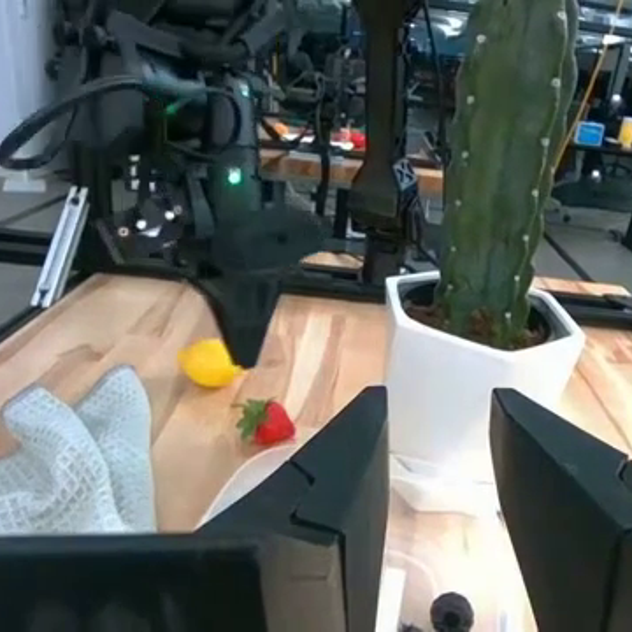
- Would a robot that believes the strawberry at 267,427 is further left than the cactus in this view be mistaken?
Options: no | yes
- no
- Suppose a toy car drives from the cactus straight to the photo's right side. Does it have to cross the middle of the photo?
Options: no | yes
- no
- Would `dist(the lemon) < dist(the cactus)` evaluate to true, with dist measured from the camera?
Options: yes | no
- no
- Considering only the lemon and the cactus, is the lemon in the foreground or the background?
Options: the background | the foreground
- the background
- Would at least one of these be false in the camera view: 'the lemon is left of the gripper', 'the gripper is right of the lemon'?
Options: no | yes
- no
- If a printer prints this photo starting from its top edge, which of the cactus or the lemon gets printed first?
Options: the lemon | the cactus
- the cactus
